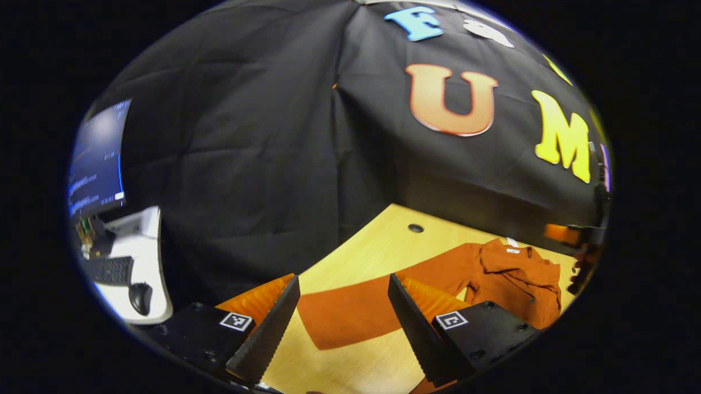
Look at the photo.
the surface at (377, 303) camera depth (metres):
0.234
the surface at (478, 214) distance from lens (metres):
0.491
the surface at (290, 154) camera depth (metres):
0.506
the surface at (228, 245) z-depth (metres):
0.437
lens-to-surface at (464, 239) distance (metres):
0.451
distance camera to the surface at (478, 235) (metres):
0.474
